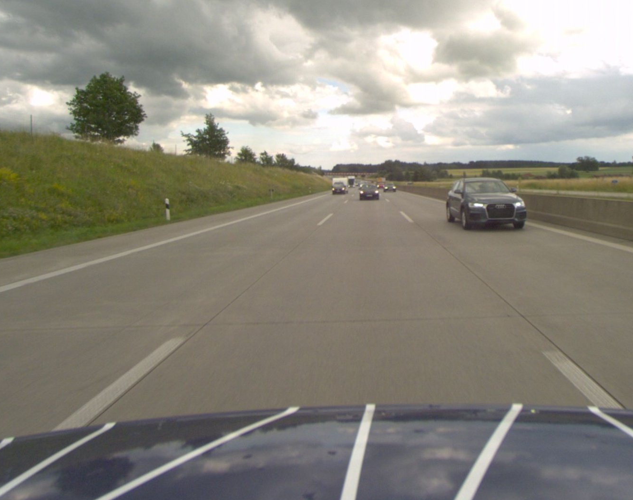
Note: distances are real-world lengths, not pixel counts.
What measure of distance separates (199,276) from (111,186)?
21.1m

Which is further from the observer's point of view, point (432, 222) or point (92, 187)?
point (92, 187)

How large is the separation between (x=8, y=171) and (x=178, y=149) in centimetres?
3021

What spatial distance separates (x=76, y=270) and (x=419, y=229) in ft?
31.1

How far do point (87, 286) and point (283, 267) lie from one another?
340 centimetres

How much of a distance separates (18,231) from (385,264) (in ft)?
46.3

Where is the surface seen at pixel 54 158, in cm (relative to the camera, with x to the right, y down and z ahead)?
(-1477, -544, 2663)

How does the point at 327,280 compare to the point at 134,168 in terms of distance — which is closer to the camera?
the point at 327,280

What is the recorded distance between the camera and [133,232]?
1684 cm

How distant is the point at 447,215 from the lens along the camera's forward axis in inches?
626

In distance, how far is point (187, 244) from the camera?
1328 centimetres

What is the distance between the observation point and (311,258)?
9.76 meters

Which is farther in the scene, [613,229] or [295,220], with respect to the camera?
[295,220]

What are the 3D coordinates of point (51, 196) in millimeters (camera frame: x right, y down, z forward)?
(-11792, -2600, 21338)

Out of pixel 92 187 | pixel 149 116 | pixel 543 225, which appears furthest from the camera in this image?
pixel 149 116

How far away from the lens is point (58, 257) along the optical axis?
11.9 meters

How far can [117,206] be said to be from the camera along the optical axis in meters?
23.3

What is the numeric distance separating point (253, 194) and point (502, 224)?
34906 millimetres

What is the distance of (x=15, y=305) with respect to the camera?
7.29 m

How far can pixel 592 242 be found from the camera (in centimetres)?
985

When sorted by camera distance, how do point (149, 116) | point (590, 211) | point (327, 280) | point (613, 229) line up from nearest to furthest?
point (327, 280) < point (613, 229) < point (590, 211) < point (149, 116)

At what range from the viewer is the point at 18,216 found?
17.3m

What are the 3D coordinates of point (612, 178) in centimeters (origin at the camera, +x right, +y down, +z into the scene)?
(3479, -820, 4607)
